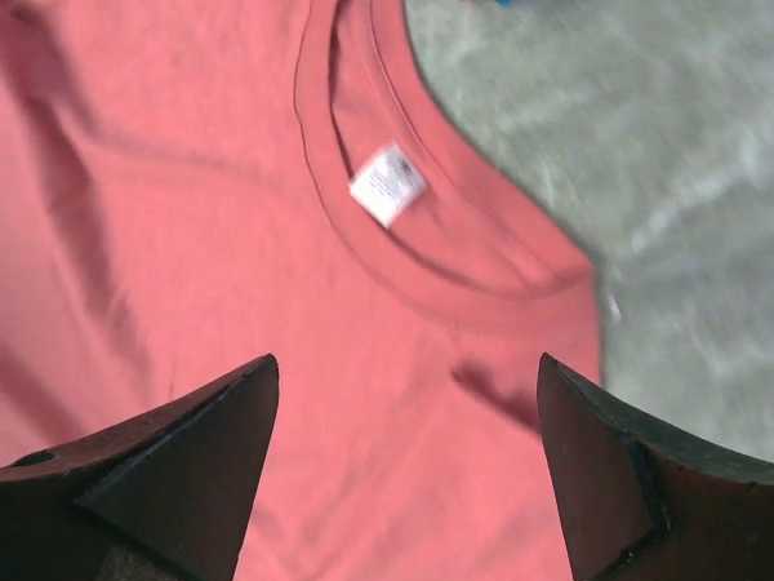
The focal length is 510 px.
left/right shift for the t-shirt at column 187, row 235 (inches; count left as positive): 5.3
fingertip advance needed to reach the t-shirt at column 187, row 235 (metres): 0.140
